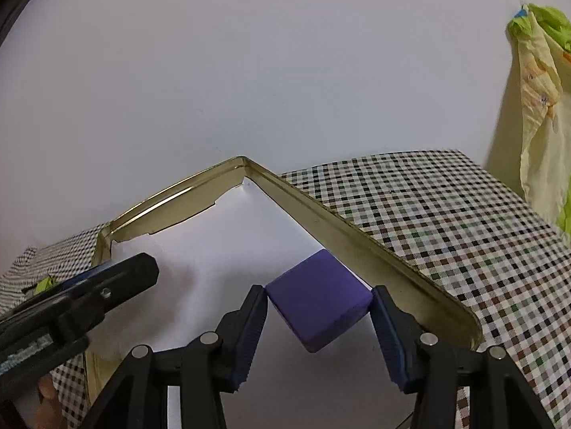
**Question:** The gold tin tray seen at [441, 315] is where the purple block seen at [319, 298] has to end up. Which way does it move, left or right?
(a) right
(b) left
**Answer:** (a) right

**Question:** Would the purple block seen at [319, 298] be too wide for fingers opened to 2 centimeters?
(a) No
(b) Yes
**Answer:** (b) Yes

